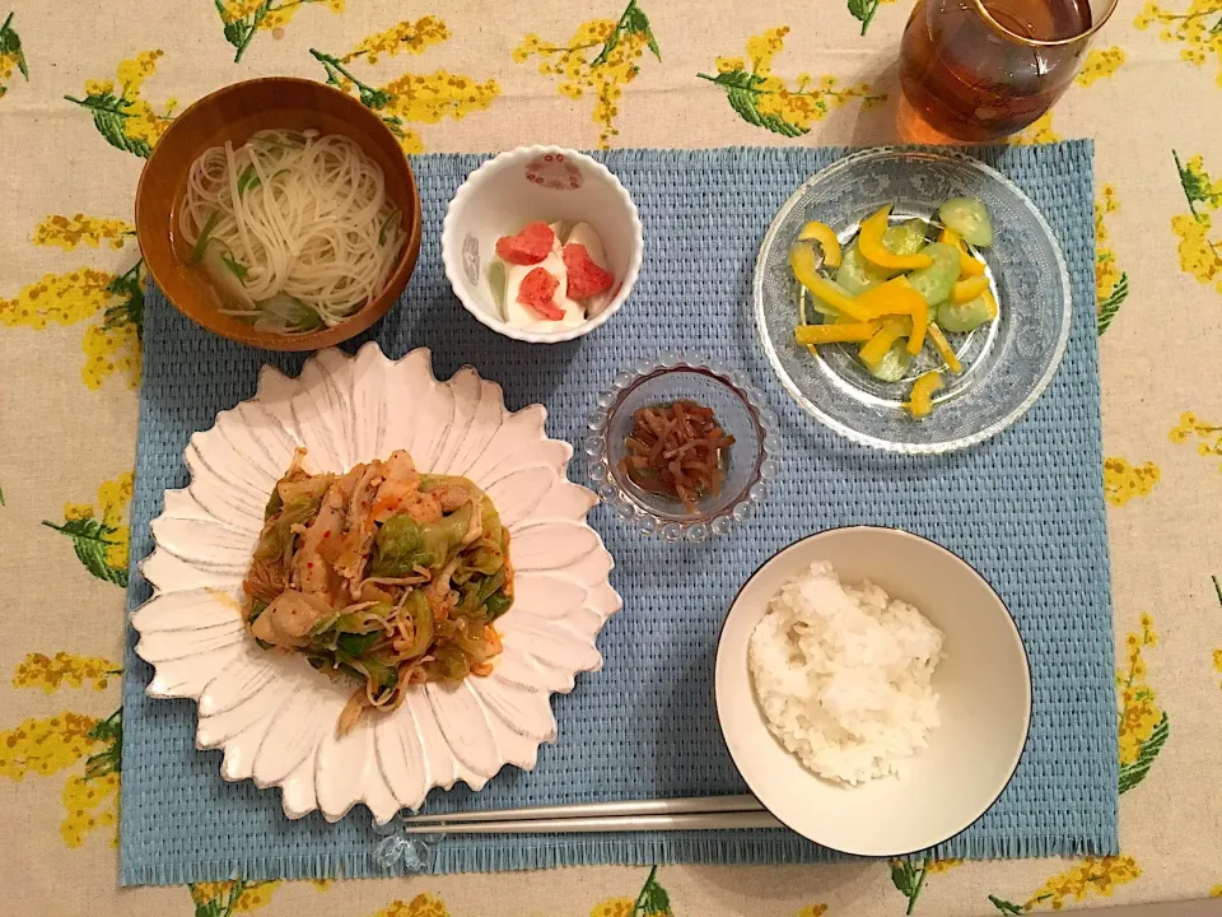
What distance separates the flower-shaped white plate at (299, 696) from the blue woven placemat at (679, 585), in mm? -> The vector from the flower-shaped white plate at (299, 696) to the blue woven placemat at (679, 585) has a length of 166 mm.
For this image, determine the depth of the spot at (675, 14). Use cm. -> From where the picture was taken, the spot at (675, 14) is about 56.4 cm away.
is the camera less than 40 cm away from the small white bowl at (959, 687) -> No
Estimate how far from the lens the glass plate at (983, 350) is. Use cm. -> Measured from the camera, the glass plate at (983, 350) is 54.3 cm away.
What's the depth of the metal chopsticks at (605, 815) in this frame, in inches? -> From the viewpoint of this photo, the metal chopsticks at (605, 815) is 20.6 in away.
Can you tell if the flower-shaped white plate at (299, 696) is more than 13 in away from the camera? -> Yes
